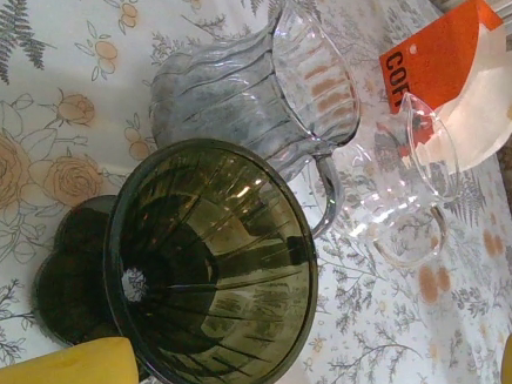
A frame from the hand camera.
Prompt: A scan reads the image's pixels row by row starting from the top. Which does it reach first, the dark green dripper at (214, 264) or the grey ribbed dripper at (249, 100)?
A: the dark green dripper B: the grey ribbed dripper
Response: B

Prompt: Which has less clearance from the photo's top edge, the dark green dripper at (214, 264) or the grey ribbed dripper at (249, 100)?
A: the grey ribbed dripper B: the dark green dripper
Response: A

